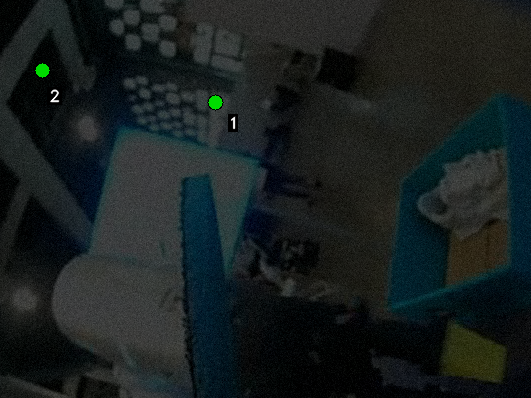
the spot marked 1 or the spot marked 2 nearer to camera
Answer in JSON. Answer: {"result": "spot marked 2"}
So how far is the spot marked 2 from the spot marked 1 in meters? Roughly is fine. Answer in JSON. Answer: {"result_m": 3.2}
